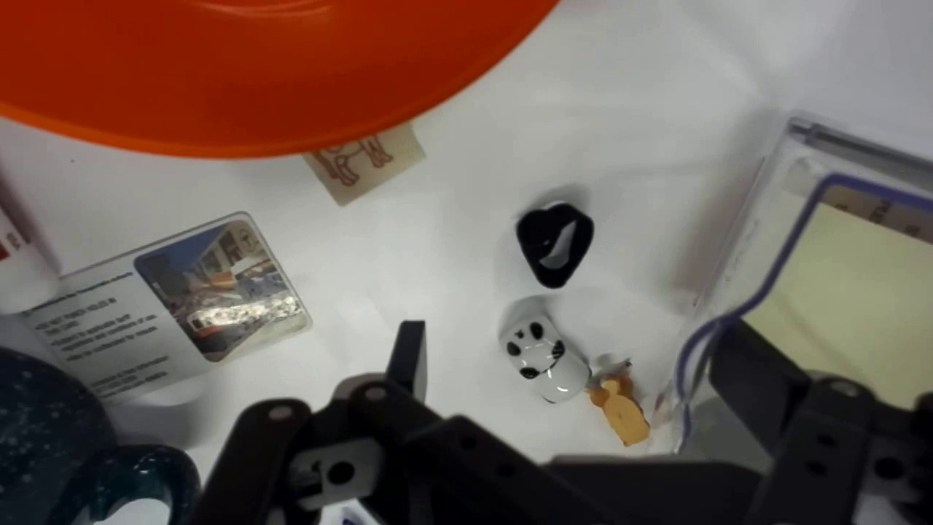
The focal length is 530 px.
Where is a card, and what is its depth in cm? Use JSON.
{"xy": [186, 303], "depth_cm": 19.7}
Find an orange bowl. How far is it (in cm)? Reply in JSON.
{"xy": [173, 77], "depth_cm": 12.8}
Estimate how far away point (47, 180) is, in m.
0.17
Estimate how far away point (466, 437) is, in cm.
9.3
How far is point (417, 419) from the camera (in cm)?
10.3
